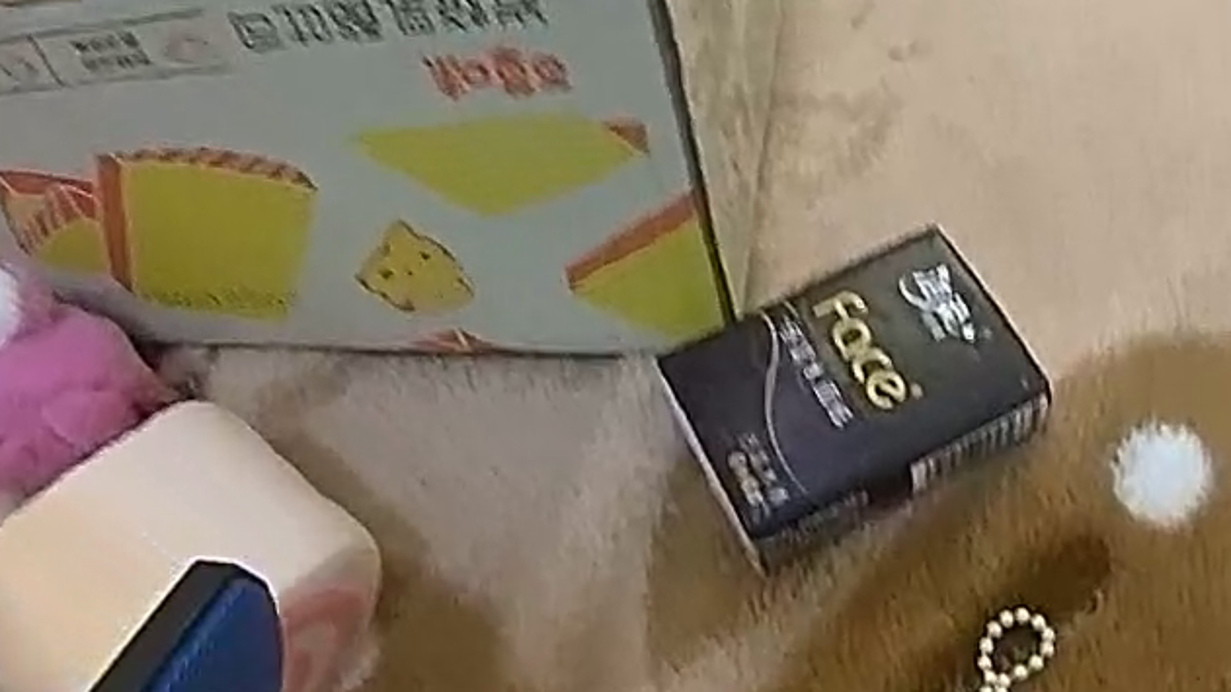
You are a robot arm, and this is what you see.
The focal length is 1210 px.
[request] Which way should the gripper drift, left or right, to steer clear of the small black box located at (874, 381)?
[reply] left
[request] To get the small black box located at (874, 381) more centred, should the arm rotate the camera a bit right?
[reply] yes
